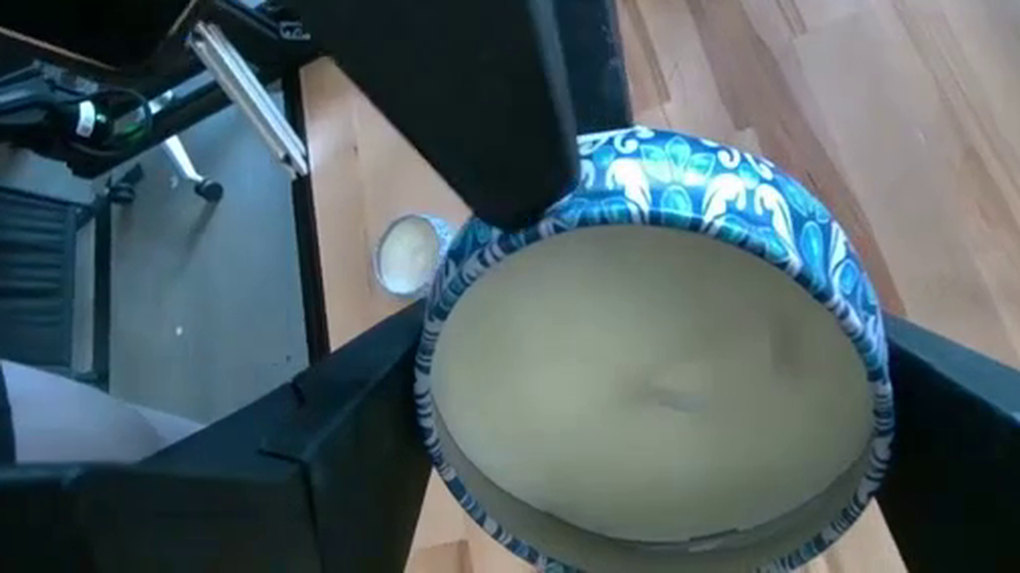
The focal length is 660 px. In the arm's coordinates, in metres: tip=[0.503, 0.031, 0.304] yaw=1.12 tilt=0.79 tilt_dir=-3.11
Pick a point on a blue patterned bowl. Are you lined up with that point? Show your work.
Blue patterned bowl: pixel (652, 362)
Going straight down, the gripper lands at: (652, 322)
Error right in the image ≈ 0.005 m
Error up in the image ≈ -0.008 m
Image right, in the arm's axes = (cos(yaw), sin(yaw)) = (cos(1.12), sin(1.12)) = (0.436, 0.900)
Image up, in the arm's axes = (-sin(yaw), cos(yaw)) = (-0.900, 0.436)
Move = error right · image right + error up · image up = 0.005 · (0.436, 0.900) + (-0.008) · (-0.900, 0.436) = (0.009, 0.001) m
New position = tip + move = (0.503, 0.031) + (0.009, 0.001) = (0.512, 0.032) m
Length of the move = √(0.009² + 0.001²) = 0.009 m
Lined up (within 0.02 m)? 0.009 < 0.02, so yes
